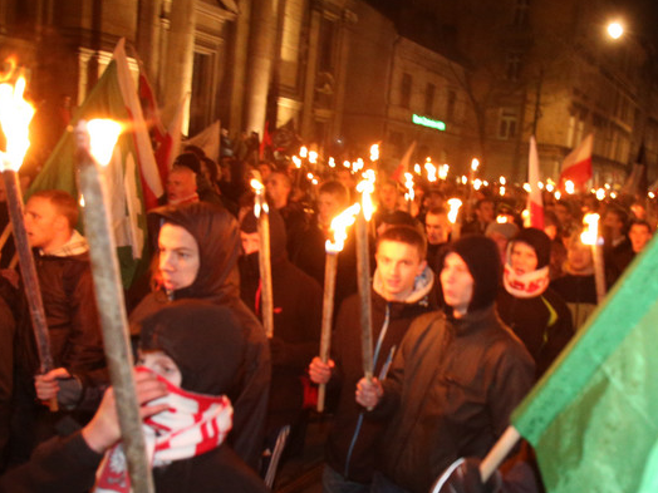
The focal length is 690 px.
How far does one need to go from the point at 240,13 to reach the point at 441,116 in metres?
21.0

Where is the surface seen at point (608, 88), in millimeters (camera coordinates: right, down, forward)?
(24616, -13900, 57939)

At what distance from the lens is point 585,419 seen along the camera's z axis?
1.75 meters

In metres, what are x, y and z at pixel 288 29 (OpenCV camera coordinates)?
(-1.29, -7.65, 24.92)

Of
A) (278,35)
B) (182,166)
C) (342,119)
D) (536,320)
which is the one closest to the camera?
(536,320)

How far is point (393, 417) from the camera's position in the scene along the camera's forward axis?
3.14m

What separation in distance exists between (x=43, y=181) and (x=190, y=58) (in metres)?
15.3

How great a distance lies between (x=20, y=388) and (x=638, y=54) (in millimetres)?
72950

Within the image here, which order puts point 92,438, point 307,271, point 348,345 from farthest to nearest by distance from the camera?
point 307,271
point 348,345
point 92,438

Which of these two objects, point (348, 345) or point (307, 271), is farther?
point (307, 271)

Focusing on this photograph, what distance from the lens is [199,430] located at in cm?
205

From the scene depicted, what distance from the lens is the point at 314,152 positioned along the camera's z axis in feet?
72.5

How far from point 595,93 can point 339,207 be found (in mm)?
54091

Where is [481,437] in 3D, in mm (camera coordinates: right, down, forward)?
(661, 817, 2880)

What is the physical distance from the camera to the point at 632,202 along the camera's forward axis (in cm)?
1299

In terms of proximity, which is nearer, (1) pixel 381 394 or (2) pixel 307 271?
(1) pixel 381 394

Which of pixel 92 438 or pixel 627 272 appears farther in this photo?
pixel 92 438

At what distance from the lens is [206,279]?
3102mm

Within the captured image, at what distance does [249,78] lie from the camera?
23686 millimetres

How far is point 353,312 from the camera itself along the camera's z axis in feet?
12.2

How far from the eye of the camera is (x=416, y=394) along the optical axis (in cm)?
304

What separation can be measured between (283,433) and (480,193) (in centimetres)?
992

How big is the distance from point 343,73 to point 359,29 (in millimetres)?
5085
